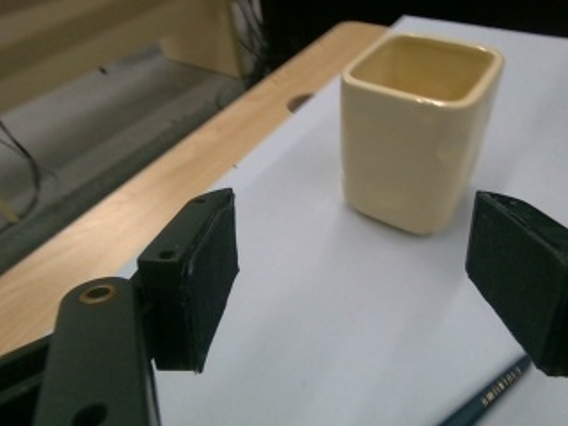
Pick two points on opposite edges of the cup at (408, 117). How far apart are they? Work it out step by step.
Real size ≈ 13.0 cm
Edges: (380, 220), (431, 37)
Size in pixels = √((431 - 380)² + (220 - 37)²) = 190 px
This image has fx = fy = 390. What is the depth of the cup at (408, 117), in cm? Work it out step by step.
Distance from the camera = focal length · real size / size in pixels = 390 · 13.0 / 190 = 26.7 cm
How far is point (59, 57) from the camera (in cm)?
137.1
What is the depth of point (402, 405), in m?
0.205
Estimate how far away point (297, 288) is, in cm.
26.1
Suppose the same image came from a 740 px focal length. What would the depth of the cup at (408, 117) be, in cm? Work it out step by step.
Distance from the camera = focal length · real size / size in pixels = 740 · 13.0 / 190 = 50.6 cm
